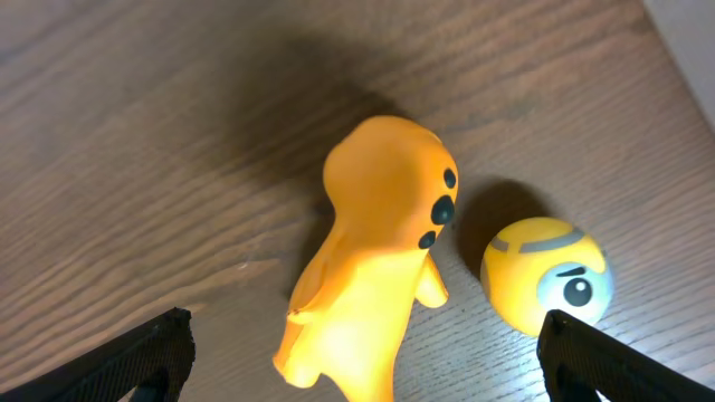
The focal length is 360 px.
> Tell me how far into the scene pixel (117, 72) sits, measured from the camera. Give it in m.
It's roughly 0.247m from the lens.
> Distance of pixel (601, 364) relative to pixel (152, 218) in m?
0.259m
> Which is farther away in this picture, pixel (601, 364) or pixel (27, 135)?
Pixel (27, 135) is farther.
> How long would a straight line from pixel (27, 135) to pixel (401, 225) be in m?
Best guess: 0.285m.
